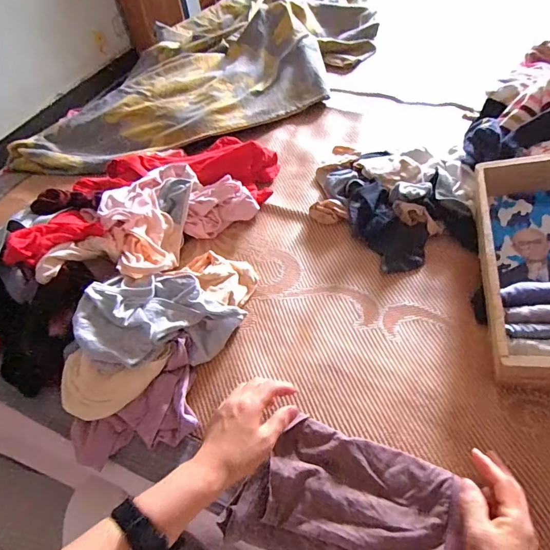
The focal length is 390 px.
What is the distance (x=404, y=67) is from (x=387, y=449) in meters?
1.042

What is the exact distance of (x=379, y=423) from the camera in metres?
0.519

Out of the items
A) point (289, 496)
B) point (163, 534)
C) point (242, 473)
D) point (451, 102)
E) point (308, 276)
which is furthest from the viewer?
point (451, 102)

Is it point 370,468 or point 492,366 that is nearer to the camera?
point 370,468

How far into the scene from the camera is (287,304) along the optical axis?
0.635m

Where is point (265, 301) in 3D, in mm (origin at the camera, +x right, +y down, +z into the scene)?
(-16, 43, 636)

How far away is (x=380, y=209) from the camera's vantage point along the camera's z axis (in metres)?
0.710

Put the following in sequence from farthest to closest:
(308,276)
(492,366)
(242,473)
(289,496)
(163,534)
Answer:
(308,276), (492,366), (289,496), (242,473), (163,534)

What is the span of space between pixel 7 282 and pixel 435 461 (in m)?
0.647

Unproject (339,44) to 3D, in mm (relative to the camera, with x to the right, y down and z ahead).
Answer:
(198, -704, 1164)

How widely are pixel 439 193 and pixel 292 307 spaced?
0.349m

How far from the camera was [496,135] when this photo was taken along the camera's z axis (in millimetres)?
708

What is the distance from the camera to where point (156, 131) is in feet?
2.955

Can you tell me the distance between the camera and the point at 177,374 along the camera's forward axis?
55.2cm

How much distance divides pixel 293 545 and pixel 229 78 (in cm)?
99.8

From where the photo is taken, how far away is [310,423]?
0.501 metres

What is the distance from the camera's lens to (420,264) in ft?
2.149

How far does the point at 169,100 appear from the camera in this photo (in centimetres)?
96.3

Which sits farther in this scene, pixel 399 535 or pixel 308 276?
pixel 308 276

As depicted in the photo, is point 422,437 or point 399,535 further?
point 422,437

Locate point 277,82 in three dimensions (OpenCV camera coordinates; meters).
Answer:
(0.006, -0.501, 0.999)

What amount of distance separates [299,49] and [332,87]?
15.8cm

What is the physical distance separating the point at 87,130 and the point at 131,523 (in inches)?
35.15
